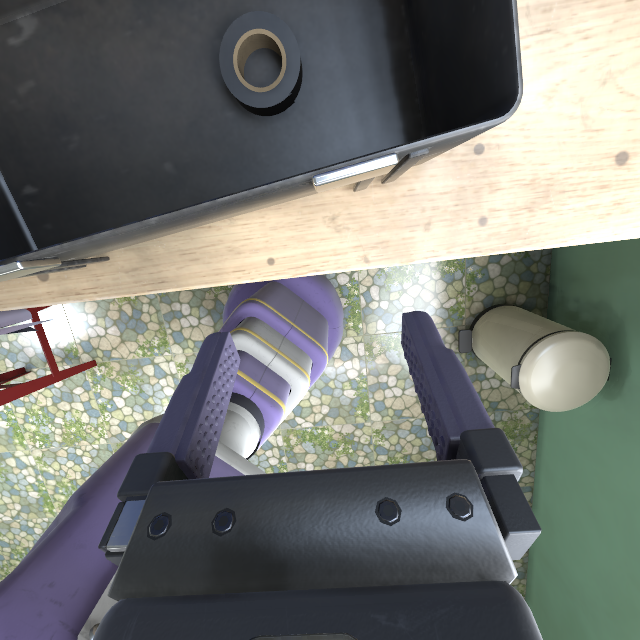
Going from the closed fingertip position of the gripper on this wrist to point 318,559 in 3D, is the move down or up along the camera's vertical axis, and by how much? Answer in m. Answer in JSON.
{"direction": "down", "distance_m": 0.034}

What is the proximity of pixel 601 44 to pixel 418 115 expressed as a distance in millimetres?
148

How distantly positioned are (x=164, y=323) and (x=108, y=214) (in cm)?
108.7

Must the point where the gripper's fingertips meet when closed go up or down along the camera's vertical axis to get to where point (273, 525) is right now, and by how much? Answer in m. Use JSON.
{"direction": "down", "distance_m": 0.031}

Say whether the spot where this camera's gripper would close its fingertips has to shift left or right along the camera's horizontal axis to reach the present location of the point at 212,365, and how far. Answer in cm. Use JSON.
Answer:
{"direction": "left", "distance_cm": 3.7}

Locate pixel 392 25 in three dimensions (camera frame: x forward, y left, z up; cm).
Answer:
(24.5, -5.7, 23.0)

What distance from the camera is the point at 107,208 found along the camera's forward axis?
29.1cm

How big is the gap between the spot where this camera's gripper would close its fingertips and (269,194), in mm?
106

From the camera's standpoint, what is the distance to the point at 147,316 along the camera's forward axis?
127.4cm

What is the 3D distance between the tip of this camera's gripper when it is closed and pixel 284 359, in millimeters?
516

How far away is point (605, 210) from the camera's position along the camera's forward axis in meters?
0.279

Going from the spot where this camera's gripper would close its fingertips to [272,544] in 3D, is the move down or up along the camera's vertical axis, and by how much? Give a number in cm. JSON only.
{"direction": "down", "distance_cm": 3.3}

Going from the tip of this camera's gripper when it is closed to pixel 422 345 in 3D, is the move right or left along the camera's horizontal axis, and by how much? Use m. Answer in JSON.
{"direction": "right", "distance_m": 0.036}

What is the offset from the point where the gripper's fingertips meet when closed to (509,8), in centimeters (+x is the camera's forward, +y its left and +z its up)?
(1.5, -8.9, 15.2)

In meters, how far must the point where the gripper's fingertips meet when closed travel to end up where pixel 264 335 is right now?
0.549

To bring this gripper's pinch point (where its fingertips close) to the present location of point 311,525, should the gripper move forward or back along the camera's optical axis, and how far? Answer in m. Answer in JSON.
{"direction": "back", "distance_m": 0.072}

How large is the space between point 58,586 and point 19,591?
0.062ft

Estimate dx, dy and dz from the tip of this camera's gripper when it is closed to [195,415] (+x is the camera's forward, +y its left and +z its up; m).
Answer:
(-0.035, 0.037, -0.022)

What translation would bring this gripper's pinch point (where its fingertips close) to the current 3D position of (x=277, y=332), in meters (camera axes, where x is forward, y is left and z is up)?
(0.599, 0.098, -0.022)

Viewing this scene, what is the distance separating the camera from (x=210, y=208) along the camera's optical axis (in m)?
0.179
